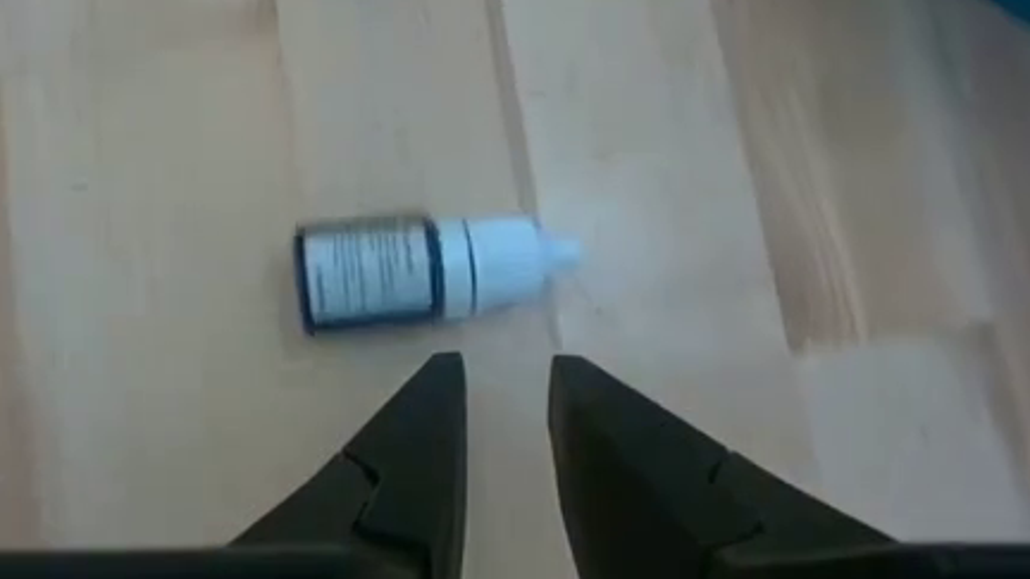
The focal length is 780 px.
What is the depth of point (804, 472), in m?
0.143
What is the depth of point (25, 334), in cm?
13.5
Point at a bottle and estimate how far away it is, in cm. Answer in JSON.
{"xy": [392, 270], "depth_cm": 13.4}
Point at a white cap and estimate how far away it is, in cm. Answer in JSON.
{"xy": [504, 258], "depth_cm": 13.7}
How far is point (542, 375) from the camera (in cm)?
14.2
